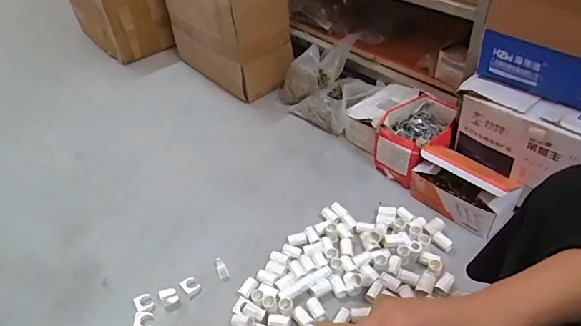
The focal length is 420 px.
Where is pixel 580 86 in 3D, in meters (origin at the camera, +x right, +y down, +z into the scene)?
(0.467, -0.123, 0.681)

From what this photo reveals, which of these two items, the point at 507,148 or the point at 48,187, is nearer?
the point at 507,148

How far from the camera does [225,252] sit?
34.83 inches

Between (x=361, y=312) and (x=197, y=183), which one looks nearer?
(x=361, y=312)

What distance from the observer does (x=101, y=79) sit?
4.866ft

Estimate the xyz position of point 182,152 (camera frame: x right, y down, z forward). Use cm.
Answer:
(-30.2, -2.9, 117.6)

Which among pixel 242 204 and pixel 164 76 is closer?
pixel 242 204

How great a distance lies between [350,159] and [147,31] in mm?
854

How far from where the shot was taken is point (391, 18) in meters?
1.223

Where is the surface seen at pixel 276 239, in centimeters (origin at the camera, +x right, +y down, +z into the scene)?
(-2.9, 16.0, 88.2)

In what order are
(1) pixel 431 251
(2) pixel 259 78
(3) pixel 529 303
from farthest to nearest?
(2) pixel 259 78 → (1) pixel 431 251 → (3) pixel 529 303

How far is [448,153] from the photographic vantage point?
869mm

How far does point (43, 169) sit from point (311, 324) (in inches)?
32.39

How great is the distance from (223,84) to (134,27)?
355 millimetres

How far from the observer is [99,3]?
132.4 centimetres

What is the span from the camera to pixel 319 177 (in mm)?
1012

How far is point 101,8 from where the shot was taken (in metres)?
1.327

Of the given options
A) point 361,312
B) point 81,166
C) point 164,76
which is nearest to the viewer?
point 361,312

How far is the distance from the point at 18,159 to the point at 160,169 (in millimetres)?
379

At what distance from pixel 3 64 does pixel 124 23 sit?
3.115 feet

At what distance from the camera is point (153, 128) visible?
4.136 feet

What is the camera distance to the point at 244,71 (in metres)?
1.203

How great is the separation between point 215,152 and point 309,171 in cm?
28.6
